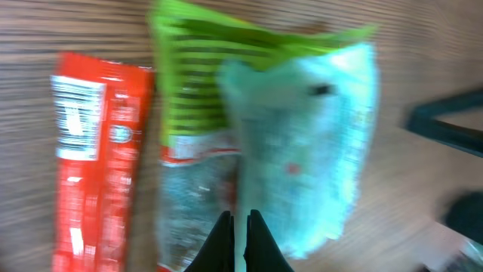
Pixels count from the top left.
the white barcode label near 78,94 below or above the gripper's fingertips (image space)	above
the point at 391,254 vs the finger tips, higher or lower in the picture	lower
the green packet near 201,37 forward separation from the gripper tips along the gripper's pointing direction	1.4 inches
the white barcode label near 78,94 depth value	3.9 inches
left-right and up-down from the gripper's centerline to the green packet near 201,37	0.6 inches to the left and 2.5 inches up
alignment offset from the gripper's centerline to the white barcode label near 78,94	2.6 inches to the left and 1.7 inches up
